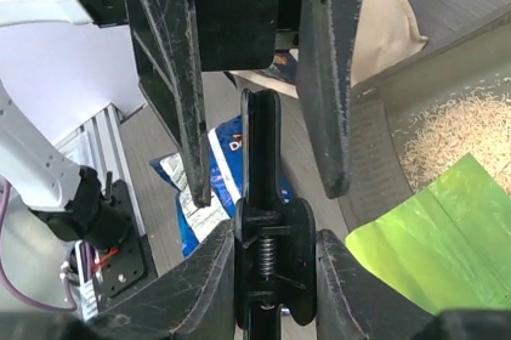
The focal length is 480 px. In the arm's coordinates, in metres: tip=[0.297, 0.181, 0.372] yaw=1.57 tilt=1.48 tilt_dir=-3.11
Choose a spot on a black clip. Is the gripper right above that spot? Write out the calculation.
Black clip: at (274, 230)
Where the gripper would land: (277, 233)
Error right in the picture ≈ 0.003 m
Error up in the picture ≈ -0.003 m
Picture right, in the arm's axes = (cos(yaw), sin(yaw)) = (cos(1.57), sin(1.57)) = (0.001, 1.000)
Picture up, in the arm's axes = (-sin(yaw), cos(yaw)) = (-1.000, 0.001)
Move = error right * picture right + error up * picture up = 0.003 * (0.001, 1.000) + (-0.003) * (-1.000, 0.001) = (0.003, 0.003) m
Target = tip + move = (0.297, 0.181) + (0.003, 0.003) = (0.300, 0.184) m
Distance to move = sqrt(0.003^2 + 0.003^2) = 0.004 m
Lined up (within 0.02 m)? 0.004 < 0.02, so yes
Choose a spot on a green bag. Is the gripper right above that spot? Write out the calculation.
Green bag: at (455, 248)
Where the gripper would land: (277, 233)
Error right in the picture ≈ 0.043 m
Error up in the picture ≈ 0.062 m (as if seen from straight overhead; perspective puts the point's pixel below the landing spot)
Picture right, in the arm's axes = (cos(yaw), sin(yaw)) = (cos(1.57), sin(1.57)) = (0.001, 1.000)
Picture up, in the arm's axes = (-sin(yaw), cos(yaw)) = (-1.000, 0.001)
Move = error right * picture right + error up * picture up = 0.043 * (0.001, 1.000) + 0.062 * (-1.000, 0.001) = (-0.062, 0.043) m
Target = tip + move = (0.297, 0.181) + (-0.062, 0.043) = (0.235, 0.224) m
Distance to move = sqrt((-0.062)^2 + 0.043^2) = 0.075 m
Lined up (within 0.02 m)? 0.075 >= 0.02, so no
